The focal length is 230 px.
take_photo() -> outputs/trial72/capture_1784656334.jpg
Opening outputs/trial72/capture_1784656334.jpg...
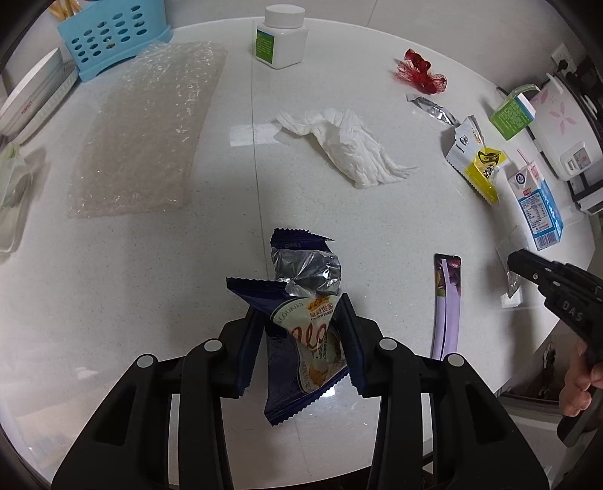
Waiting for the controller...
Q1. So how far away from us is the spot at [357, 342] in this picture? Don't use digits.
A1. Eight centimetres.

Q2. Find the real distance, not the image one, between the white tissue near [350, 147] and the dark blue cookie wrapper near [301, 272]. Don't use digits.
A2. Eight centimetres.

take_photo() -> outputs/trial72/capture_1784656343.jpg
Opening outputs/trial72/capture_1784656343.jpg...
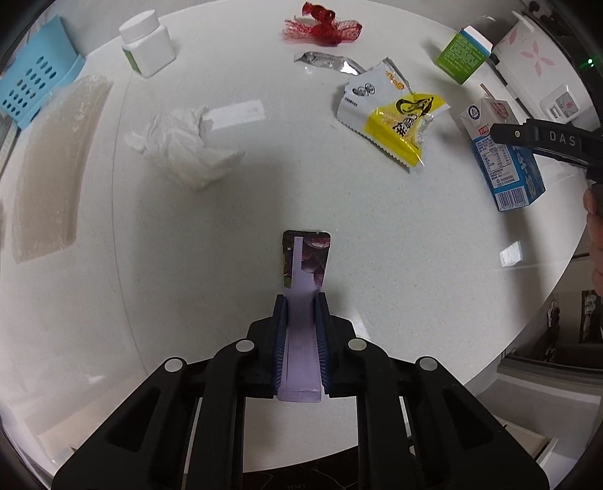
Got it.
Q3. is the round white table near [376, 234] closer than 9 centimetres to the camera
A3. No.

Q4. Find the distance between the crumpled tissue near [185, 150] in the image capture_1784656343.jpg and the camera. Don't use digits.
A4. Eleven centimetres.

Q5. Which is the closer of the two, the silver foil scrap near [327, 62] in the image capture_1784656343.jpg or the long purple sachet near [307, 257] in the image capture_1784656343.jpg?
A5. The long purple sachet.

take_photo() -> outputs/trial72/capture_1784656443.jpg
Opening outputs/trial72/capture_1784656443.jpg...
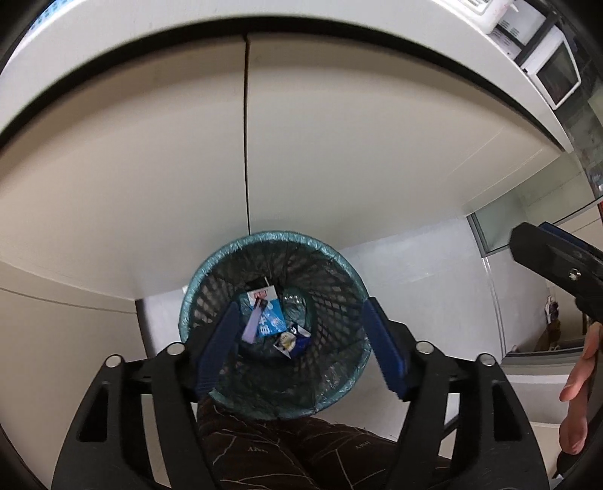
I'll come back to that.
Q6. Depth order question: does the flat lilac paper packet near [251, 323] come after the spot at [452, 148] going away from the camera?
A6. Yes.

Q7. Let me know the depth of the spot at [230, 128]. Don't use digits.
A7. Sixteen centimetres.

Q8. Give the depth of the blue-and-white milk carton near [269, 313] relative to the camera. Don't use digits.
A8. Fifty centimetres.

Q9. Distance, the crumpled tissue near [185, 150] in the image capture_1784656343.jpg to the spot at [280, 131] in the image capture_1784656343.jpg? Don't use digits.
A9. Seven centimetres.

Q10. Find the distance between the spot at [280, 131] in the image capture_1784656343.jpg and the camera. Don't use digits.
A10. Fifteen centimetres.

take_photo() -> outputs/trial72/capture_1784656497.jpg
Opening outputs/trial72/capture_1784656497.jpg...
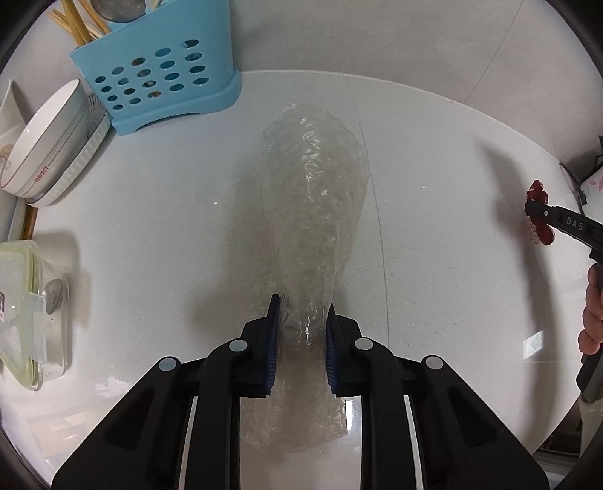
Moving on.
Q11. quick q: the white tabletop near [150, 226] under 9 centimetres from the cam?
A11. No.

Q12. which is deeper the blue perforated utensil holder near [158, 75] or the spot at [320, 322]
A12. The blue perforated utensil holder near [158, 75].

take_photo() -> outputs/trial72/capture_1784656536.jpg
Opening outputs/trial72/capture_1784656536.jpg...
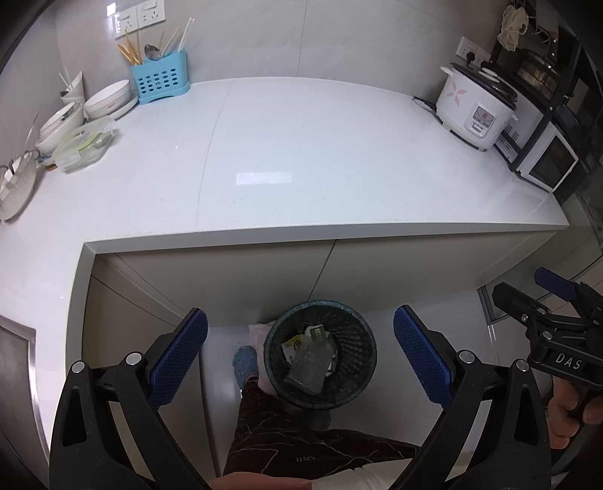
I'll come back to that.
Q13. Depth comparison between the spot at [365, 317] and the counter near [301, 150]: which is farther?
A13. The spot at [365, 317].

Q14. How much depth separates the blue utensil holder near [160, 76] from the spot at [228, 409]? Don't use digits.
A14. Thirty-eight centimetres.

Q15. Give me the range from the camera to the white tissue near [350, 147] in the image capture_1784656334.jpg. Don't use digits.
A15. Thirteen centimetres.

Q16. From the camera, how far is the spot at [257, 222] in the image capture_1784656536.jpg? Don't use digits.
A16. Twenty-nine centimetres.

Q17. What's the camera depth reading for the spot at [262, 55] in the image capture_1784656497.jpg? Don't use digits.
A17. Twenty centimetres.

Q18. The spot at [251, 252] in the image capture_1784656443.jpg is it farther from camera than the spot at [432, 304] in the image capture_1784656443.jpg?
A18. No.

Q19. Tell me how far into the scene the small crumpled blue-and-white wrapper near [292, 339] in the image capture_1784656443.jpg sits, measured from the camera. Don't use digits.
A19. Forty-eight centimetres.

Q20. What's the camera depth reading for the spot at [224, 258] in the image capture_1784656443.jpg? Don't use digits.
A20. Thirty-two centimetres.

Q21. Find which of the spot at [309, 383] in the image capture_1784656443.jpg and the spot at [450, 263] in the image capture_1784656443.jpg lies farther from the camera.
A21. The spot at [450, 263] in the image capture_1784656443.jpg.

